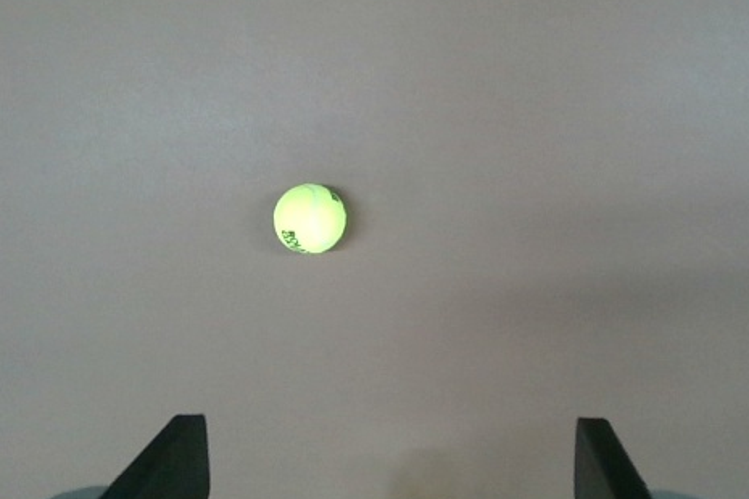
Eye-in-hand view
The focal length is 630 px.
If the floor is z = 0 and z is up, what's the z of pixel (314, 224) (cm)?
~5.9cm

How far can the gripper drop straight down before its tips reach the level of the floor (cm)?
~48.2cm

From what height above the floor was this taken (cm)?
~63.9cm

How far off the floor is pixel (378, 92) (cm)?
~0.0cm

